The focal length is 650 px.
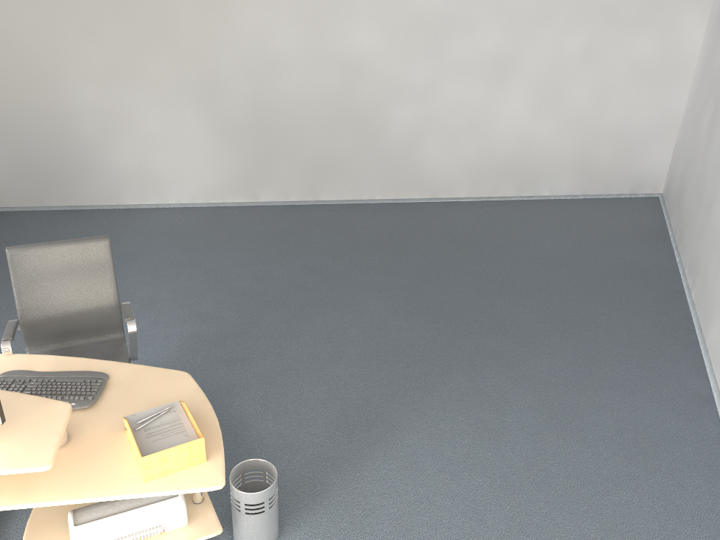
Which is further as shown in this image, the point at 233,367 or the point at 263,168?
the point at 263,168

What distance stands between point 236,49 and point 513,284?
326 centimetres

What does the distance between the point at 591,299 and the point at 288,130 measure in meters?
3.23

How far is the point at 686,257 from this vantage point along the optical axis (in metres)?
5.66

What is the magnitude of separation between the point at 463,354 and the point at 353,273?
136cm

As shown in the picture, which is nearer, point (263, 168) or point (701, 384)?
point (701, 384)

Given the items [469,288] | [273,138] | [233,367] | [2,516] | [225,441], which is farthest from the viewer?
[273,138]

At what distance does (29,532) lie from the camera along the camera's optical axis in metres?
2.65

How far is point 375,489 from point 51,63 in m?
4.75

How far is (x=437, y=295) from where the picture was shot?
5128 mm

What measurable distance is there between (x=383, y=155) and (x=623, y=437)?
384 centimetres

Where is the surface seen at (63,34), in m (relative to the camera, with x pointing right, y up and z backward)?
(-2.58, 2.05, -5.69)

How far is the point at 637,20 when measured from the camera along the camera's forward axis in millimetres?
6462

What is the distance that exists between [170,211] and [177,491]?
178 inches

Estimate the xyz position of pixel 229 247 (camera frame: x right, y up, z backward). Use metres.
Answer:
(-1.15, 0.19, -5.75)

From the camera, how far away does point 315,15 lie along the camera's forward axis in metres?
5.96

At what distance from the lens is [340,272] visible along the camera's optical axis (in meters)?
5.42

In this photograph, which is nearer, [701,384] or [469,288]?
[701,384]

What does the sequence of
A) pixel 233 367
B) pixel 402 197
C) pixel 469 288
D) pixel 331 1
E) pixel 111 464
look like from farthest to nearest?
1. pixel 402 197
2. pixel 331 1
3. pixel 469 288
4. pixel 233 367
5. pixel 111 464

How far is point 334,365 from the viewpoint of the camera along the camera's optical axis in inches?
167

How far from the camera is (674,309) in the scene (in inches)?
200

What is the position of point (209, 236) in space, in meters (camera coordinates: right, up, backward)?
(-1.36, 0.30, -5.94)

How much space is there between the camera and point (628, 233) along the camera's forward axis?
6.41 metres
